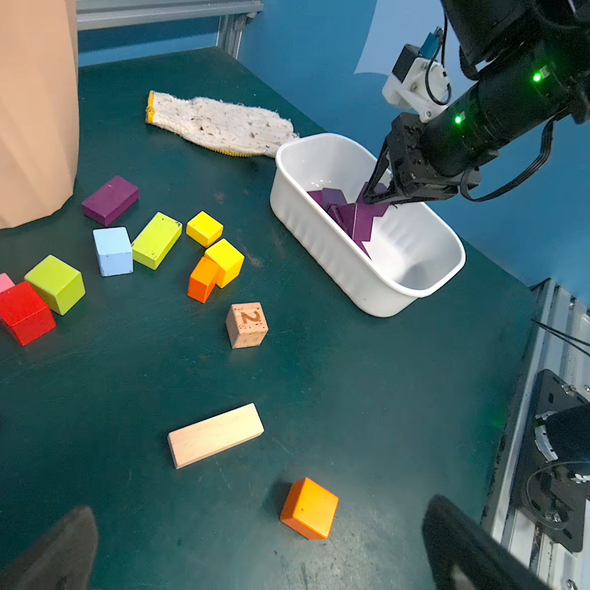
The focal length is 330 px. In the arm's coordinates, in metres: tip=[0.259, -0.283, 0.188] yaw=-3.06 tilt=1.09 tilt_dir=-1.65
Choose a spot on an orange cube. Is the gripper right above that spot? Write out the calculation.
Orange cube: at (308, 515)
Where the gripper would land: (186, 541)
Error right in the image ≈ 0.081 m
Error up in the image ≈ 0.014 m
Image right, in the arm's axes = (cos(yaw), sin(yaw)) = (cos(-3.06), sin(-3.06)) = (-0.997, -0.082)
Image up, in the arm's axes = (-sin(yaw), cos(yaw)) = (0.082, -0.997)
Move = error right × image right + error up × image up = 0.081 × (-0.997, -0.082) + 0.014 × (0.082, -0.997) = (-0.080, -0.021) m
Target = tip + move = (0.259, -0.283) + (-0.080, -0.021) = (0.179, -0.304) m
Distance to move = √((-0.080)² + (-0.021)²) = 0.083 m
Lined up (within 0.02 m)? 0.083 ≥ 0.02, so no
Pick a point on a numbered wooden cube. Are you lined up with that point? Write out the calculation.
Numbered wooden cube: at (246, 322)
Where the gripper would land: (186, 541)
Error right in the image ≈ 0.032 m
Error up in the image ≈ 0.157 m
Image right, in the arm's axes = (cos(yaw), sin(yaw)) = (cos(-3.06), sin(-3.06)) = (-0.997, -0.082)
Image up, in the arm's axes = (-sin(yaw), cos(yaw)) = (0.082, -0.997)
Move = error right × image right + error up × image up = 0.032 × (-0.997, -0.082) + 0.157 × (0.082, -0.997) = (-0.019, -0.159) m
Target = tip + move = (0.259, -0.283) + (-0.019, -0.159) = (0.240, -0.442) m
Distance to move = √((-0.019)² + (-0.159)²) = 0.160 m
Lined up (within 0.02 m)? 0.160 ≥ 0.02, so no
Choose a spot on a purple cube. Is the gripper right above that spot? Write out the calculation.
Purple cube: at (104, 205)
Where the gripper would land: (186, 541)
Error right in the image ≈ -0.117 m
Error up in the image ≈ 0.268 m
Image right, in the arm's axes = (cos(yaw), sin(yaw)) = (cos(-3.06), sin(-3.06)) = (-0.997, -0.082)
Image up, in the arm's axes = (-sin(yaw), cos(yaw)) = (0.082, -0.997)
Move = error right × image right + error up × image up = -0.117 × (-0.997, -0.082) + 0.268 × (0.082, -0.997) = (0.139, -0.258) m
Target = tip + move = (0.259, -0.283) + (0.139, -0.258) = (0.398, -0.541) m
Distance to move = √(0.139² + (-0.258)²) = 0.293 m
Lined up (within 0.02 m)? 0.293 ≥ 0.02, so no
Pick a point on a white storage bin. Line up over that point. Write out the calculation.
White storage bin: at (416, 250)
Where the gripper would land: (186, 541)
Error right in the image ≈ 0.276 m
Error up in the image ≈ 0.320 m
Image right, in the arm's axes = (cos(yaw), sin(yaw)) = (cos(-3.06), sin(-3.06)) = (-0.997, -0.082)
Image up, in the arm's axes = (-sin(yaw), cos(yaw)) = (0.082, -0.997)
Move = error right × image right + error up × image up = 0.276 × (-0.997, -0.082) + 0.320 × (0.082, -0.997) = (-0.249, -0.342) m
Target = tip + move = (0.259, -0.283) + (-0.249, -0.342) = (0.010, -0.625) m
Distance to move = √((-0.249)² + (-0.342)²) = 0.423 m
Lined up to begin with (within 0.02 m)? 0.423 ≥ 0.02, so no
